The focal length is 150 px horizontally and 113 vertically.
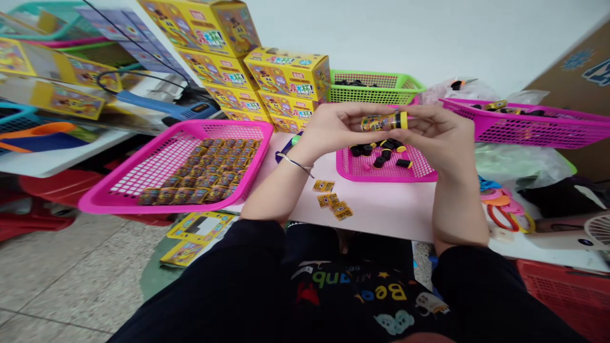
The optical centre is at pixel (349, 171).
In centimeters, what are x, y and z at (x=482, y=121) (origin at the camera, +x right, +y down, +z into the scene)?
(28.6, -14.2, 32.4)

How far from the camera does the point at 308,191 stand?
0.405m

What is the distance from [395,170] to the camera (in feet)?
1.517

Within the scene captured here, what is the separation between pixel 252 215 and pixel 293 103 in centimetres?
38.4

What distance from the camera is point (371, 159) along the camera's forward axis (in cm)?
48.7

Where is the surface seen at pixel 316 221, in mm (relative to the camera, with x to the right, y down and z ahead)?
(-76, 154, 359)

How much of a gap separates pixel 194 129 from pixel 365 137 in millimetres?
556

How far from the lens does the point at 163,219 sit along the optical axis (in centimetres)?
103.4

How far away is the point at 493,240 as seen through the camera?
1.160 ft

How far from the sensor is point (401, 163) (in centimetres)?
47.0

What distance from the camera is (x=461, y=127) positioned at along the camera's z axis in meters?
0.176

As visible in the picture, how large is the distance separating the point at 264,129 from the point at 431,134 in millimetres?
443

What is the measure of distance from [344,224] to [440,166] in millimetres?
267

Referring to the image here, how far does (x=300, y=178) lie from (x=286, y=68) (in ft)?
1.061

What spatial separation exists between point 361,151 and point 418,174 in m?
0.196

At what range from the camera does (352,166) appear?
18.13 inches

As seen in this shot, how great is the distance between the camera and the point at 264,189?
0.810 ft

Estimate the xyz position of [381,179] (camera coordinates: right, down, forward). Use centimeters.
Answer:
(7.4, 2.4, 34.3)
